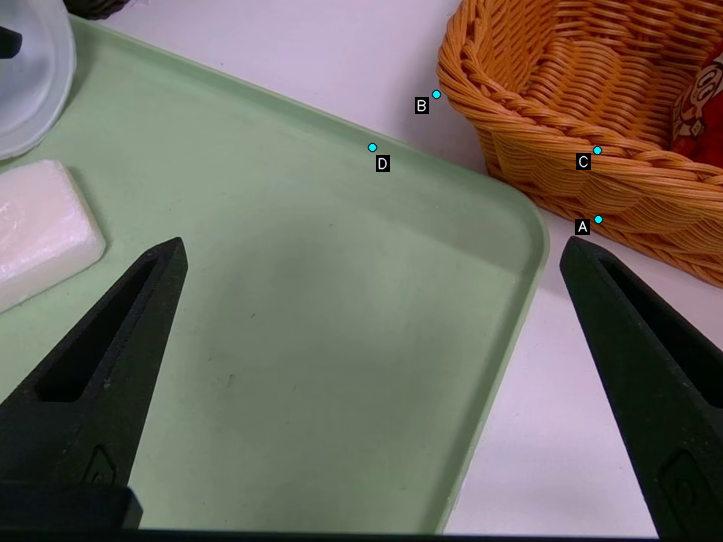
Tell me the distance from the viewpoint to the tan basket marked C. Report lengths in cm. Roughly 18.4cm.
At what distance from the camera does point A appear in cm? 25.7cm or so.
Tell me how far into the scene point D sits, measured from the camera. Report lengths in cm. It's 28.1cm away.
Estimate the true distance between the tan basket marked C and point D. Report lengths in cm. Roughly 12.9cm in a straight line.
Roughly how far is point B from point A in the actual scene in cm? The distance is about 12.2cm.
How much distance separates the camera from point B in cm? About 30.7cm from the camera.
